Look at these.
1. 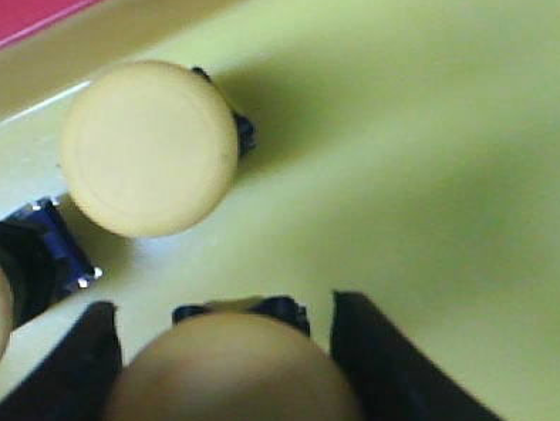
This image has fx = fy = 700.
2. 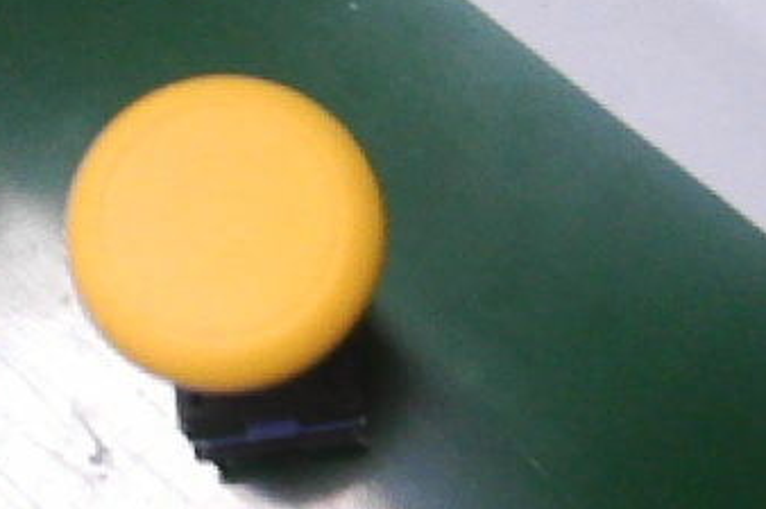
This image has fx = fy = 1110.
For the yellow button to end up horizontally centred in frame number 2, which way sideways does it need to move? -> right
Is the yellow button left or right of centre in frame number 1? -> left
